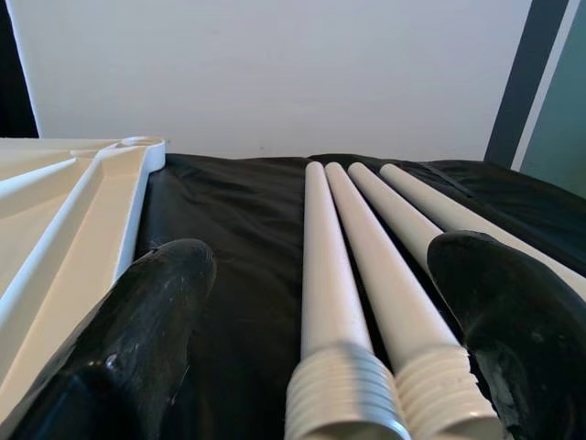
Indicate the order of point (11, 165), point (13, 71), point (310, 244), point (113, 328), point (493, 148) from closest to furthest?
point (113, 328), point (310, 244), point (11, 165), point (13, 71), point (493, 148)

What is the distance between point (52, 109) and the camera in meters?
0.58

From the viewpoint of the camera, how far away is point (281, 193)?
1.455 feet

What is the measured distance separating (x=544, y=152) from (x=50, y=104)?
95.3cm

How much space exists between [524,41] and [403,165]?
0.35 m

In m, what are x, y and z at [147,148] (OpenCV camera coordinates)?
(-0.184, -0.086, 0.464)

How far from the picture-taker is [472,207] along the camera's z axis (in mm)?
458

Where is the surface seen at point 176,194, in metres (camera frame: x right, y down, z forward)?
(-0.133, -0.025, 0.415)

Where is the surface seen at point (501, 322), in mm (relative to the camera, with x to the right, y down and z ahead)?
(41, 21, 72)

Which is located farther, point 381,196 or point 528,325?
point 381,196

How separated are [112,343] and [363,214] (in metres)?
0.30

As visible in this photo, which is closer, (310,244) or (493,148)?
(310,244)

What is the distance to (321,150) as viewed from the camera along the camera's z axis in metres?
0.70

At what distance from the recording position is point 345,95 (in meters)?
0.67

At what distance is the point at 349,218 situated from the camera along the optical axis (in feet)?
1.10

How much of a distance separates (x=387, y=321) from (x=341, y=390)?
2.46 inches

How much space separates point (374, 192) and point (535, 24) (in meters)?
0.55

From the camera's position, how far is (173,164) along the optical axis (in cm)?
51.1

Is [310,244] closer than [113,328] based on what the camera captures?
No

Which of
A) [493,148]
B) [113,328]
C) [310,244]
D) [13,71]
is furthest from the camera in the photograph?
[493,148]

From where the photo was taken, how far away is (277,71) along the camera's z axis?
63.1 cm

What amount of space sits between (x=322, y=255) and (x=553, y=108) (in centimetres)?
76.4

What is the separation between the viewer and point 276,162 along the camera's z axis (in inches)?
22.17
